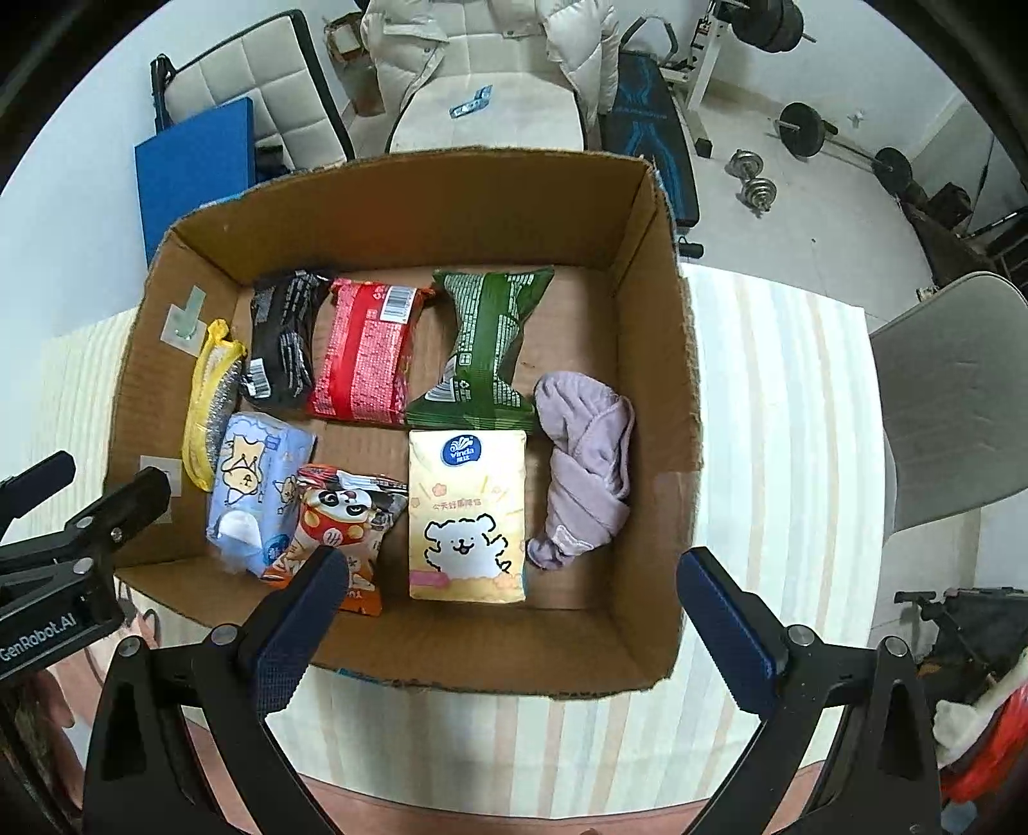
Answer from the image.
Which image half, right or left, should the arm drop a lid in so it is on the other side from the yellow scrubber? Right.
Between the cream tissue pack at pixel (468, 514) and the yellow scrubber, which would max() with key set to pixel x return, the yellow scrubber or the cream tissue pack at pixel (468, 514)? The cream tissue pack.
